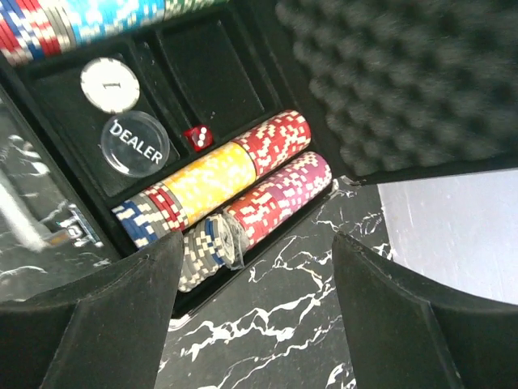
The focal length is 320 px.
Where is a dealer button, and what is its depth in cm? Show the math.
Position in the image: (133, 138)
Edge pixels: (124, 113), (145, 176)
Span in pixels = √((145 − 124)² + (176 − 113)²) = 66 px
Physical span ≈ 5.0 cm
Depth = focal length × physical span ÷ span in pixels = 320 × 5.0 ÷ 66 = 24.2 cm
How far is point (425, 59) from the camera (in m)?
0.213
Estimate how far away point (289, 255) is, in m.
0.326
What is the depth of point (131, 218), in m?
0.206
